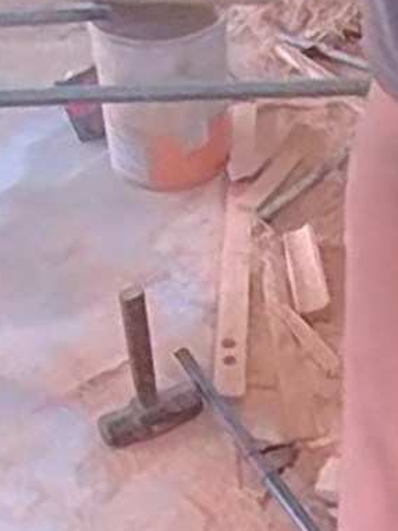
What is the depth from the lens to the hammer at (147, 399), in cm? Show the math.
Edges: (139, 287), (139, 443)
Physical size parallel to the image plane ≈ 24.0 cm
Size in the image = 443 - 287 = 156 px
Focal length ≈ 970 px
Distance = focal length · physical size / size in the image = 970 · 24.0 / 156 = 149.2 cm
